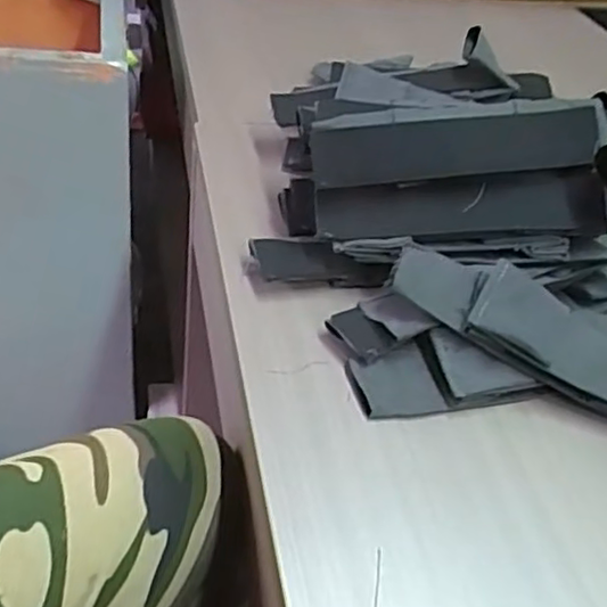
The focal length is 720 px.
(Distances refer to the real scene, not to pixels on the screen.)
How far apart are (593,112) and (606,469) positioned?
0.735ft

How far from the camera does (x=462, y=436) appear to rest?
40.3 cm

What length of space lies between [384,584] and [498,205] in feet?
0.811

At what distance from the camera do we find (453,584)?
1.104 ft

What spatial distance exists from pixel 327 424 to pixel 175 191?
151.5 centimetres

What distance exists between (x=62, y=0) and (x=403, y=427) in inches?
34.82

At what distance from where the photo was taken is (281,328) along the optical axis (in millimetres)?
450

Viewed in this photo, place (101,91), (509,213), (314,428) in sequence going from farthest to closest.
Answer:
(101,91) > (509,213) > (314,428)

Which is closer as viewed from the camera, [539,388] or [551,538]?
[551,538]

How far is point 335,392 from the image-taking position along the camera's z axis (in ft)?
1.377

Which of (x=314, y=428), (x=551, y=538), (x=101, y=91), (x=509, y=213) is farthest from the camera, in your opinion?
(x=101, y=91)

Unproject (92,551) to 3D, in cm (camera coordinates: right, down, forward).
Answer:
(-10.7, 12.6, 36.7)

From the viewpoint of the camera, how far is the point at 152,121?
1688 mm

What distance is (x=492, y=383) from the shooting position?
0.415 m

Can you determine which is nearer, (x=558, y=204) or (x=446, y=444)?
(x=446, y=444)

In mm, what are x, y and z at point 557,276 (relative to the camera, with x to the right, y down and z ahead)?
(166, -18, 476)

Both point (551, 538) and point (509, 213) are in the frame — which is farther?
point (509, 213)

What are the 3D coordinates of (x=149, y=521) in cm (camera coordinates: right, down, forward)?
(-8.1, 11.5, 38.3)

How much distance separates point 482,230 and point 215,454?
0.715ft

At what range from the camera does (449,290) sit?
1.402ft

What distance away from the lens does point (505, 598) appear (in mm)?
335

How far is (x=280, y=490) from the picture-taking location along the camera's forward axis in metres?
0.369

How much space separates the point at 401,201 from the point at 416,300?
3.11 inches
